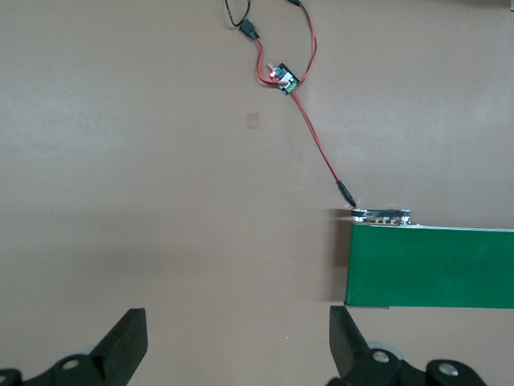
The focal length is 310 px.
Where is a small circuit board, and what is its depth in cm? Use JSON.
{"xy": [281, 74], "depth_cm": 57.5}
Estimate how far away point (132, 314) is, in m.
0.139
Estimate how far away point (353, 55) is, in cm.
58.6
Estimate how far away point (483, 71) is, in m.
0.605
